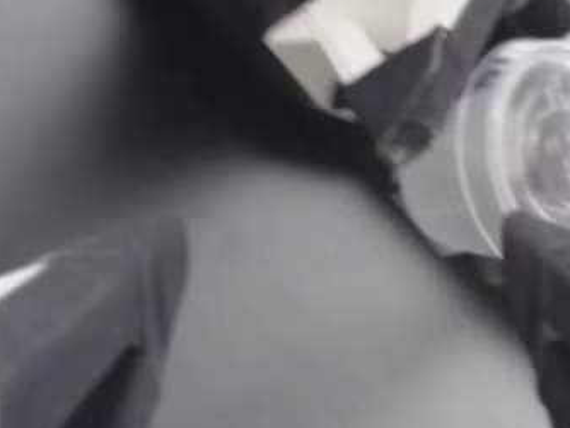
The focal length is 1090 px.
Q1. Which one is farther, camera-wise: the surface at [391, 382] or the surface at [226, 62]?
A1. the surface at [226, 62]

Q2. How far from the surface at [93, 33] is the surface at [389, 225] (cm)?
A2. 18.7cm

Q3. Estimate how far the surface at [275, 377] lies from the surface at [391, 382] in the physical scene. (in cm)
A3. 7.7cm

